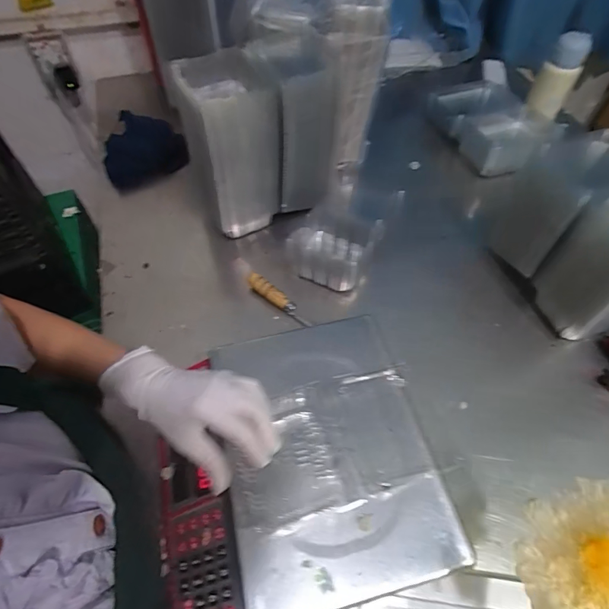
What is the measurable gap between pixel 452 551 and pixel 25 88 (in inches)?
52.73

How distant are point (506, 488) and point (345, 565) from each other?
0.259 m

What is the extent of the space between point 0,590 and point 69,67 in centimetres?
111.3

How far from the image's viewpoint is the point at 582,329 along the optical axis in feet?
1.958

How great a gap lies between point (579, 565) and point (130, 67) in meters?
1.257

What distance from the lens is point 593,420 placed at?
57.0 centimetres

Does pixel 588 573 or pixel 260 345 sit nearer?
pixel 588 573

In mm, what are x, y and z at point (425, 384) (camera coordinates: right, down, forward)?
(179, 118, 594)

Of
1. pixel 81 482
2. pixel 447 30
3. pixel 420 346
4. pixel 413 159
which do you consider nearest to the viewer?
pixel 81 482

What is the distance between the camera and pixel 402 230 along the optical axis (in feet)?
2.453

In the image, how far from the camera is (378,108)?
0.994 metres

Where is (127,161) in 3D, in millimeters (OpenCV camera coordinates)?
(-367, -296, 833)

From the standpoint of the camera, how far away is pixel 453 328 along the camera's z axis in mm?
658

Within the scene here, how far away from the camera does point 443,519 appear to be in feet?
1.318

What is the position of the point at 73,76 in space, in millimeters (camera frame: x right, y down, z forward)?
(-559, -552, 974)

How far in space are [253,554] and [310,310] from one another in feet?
1.312

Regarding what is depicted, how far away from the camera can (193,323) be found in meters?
0.642

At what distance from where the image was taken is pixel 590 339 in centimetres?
63.9

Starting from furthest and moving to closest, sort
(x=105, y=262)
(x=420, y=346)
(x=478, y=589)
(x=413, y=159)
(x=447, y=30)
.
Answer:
(x=447, y=30) > (x=413, y=159) > (x=105, y=262) > (x=420, y=346) > (x=478, y=589)

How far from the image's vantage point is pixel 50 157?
119.8 centimetres

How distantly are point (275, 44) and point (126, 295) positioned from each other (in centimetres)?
47.0

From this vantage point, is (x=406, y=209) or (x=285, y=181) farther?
(x=406, y=209)

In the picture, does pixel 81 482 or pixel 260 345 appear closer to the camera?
pixel 81 482
